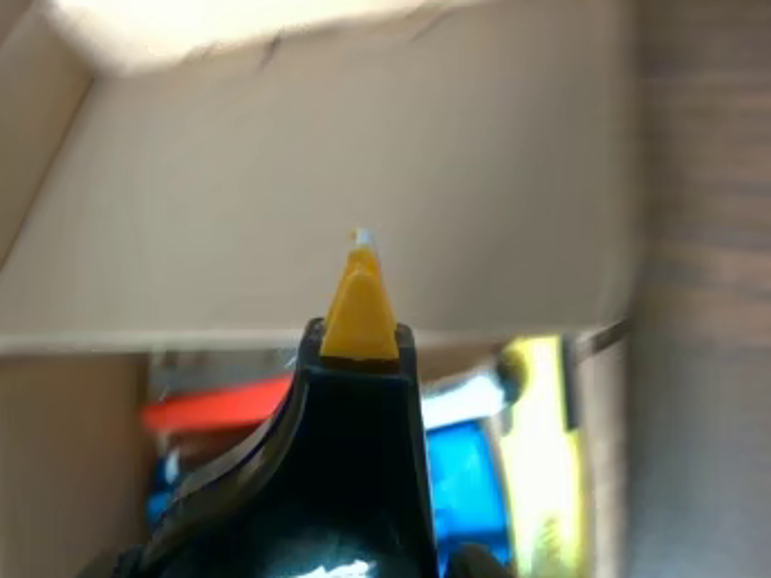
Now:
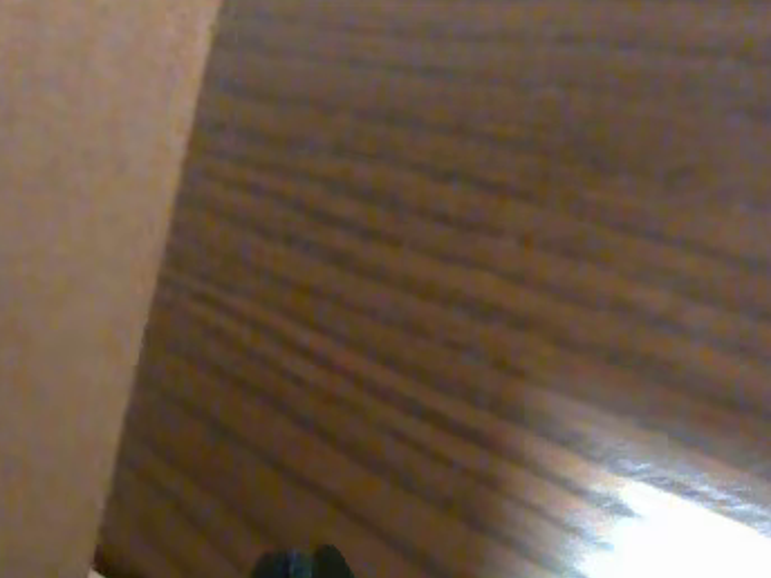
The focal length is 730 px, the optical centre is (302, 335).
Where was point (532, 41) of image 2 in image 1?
out of view
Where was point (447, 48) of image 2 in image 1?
out of view
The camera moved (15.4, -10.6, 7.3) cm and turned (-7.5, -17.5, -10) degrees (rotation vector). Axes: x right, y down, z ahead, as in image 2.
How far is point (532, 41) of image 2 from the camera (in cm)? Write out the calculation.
Match in image 1: out of view, so can't triangulate
Estimated depth ≈ 10.4 cm
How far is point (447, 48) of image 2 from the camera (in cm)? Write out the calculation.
Match in image 1: out of view, so can't triangulate
Estimated depth ≈ 11.2 cm
